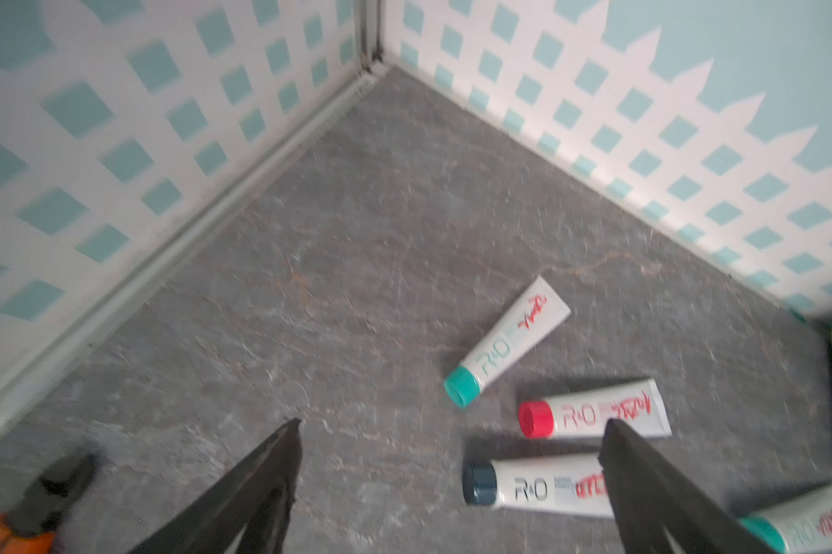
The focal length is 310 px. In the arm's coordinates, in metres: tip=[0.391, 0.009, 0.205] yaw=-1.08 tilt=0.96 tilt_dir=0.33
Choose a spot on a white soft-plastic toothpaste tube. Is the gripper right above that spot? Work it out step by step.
White soft-plastic toothpaste tube: pixel (805, 526)
Where the gripper would land: (393, 440)
Gap right in the picture ~ 0.365 m
Gap up in the picture ~ -0.064 m
Picture right, in the arm's axes = (cos(yaw), sin(yaw)) = (cos(-1.08), sin(-1.08)) = (0.471, -0.882)
Picture up, in the arm's axes = (-sin(yaw), cos(yaw)) = (0.882, 0.471)
Move = gap right * picture right + gap up * picture up = 0.365 * (0.471, -0.882) + (-0.064) * (0.882, 0.471) = (0.115, -0.352) m
Goal = tip + move = (0.391, 0.009) + (0.115, -0.352) = (0.506, -0.343) m
Length of the move = sqrt(0.115**2 + (-0.352)**2) = 0.370 m
Lined up (within 0.02 m)? 0.370 >= 0.02, so no
